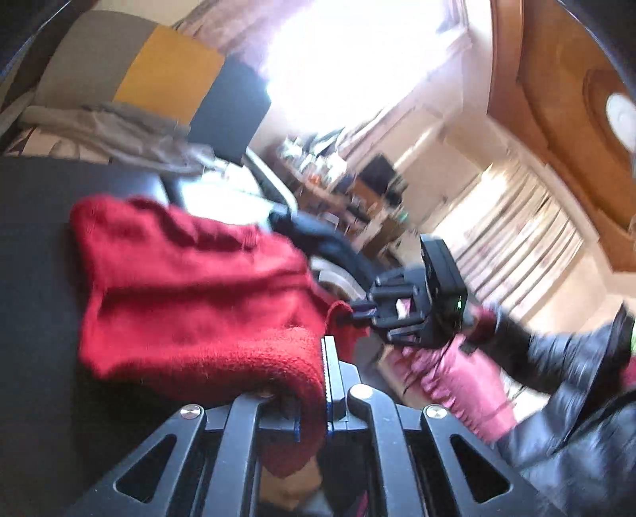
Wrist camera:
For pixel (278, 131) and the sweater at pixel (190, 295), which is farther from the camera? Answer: pixel (278, 131)
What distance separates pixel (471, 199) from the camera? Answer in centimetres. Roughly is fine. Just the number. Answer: 271
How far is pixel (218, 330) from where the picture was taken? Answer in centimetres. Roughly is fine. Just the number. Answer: 28
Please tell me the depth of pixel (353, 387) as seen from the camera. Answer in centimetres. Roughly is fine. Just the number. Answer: 8
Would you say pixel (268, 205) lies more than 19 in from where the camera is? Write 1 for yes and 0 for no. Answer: 1
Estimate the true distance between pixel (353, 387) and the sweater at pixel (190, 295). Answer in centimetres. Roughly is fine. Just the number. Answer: 26
